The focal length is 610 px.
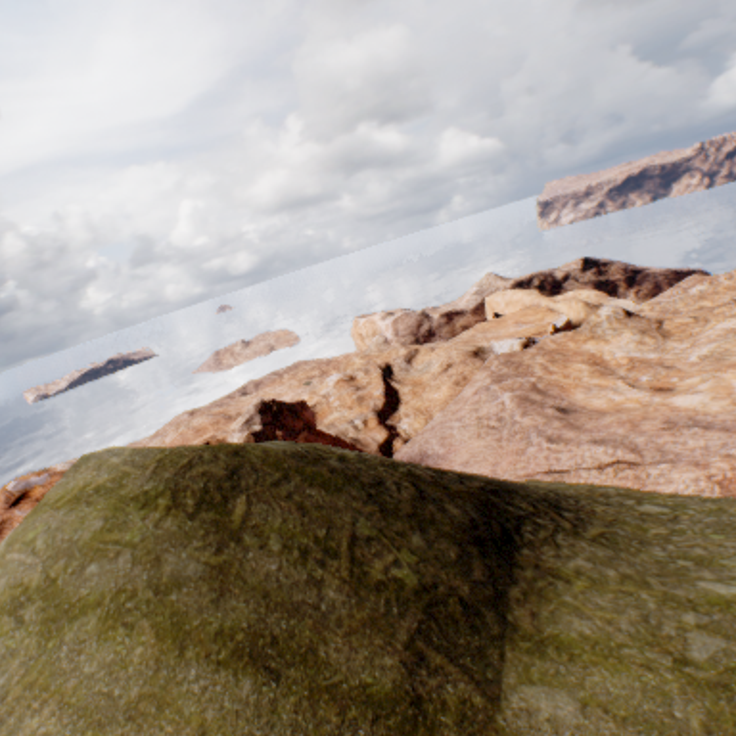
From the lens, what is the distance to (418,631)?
13236mm

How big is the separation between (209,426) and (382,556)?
4145 centimetres

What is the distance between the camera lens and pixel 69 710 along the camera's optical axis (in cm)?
1106

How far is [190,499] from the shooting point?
15332mm

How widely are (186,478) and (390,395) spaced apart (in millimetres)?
43804

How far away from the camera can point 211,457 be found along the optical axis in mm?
16925

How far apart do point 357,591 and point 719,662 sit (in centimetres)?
706

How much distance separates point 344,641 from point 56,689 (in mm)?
5614

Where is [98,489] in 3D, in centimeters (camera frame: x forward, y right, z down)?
(1604, -737, 334)

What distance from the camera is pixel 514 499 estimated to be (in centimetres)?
2142

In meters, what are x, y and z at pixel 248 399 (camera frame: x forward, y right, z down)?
(70.52, -14.32, 3.78)

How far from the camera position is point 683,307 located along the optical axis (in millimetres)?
61227

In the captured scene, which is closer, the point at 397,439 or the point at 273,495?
the point at 273,495

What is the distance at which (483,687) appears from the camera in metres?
12.3

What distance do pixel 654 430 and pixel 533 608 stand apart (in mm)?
21804

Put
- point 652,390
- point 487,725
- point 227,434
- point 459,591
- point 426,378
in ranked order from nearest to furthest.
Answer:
point 487,725 → point 459,591 → point 227,434 → point 652,390 → point 426,378

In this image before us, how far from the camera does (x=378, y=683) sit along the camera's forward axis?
38.9ft

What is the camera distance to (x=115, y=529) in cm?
1442

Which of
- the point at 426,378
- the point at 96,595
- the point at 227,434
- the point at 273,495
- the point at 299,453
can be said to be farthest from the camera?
the point at 426,378

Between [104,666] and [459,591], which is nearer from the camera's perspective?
[104,666]

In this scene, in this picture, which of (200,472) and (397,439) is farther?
(397,439)

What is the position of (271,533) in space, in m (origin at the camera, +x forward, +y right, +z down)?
(14.84, -2.42, 3.98)

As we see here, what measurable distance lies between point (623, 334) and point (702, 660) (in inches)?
1699
